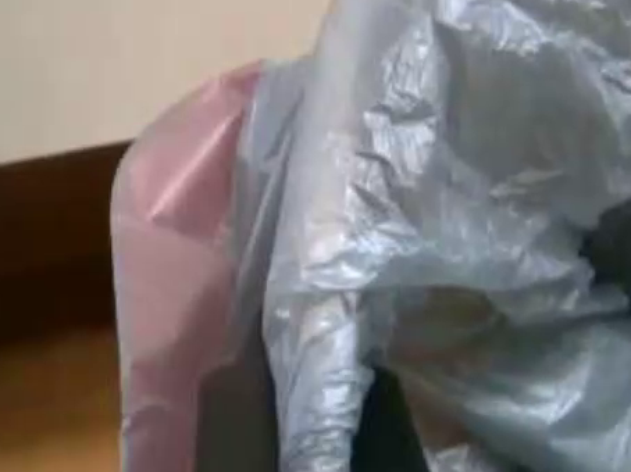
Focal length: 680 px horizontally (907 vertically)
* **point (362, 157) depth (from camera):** 11.0 centimeters
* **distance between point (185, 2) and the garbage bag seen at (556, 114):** 24.5 centimeters
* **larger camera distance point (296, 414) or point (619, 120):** point (619, 120)
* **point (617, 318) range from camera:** 15.5 centimeters
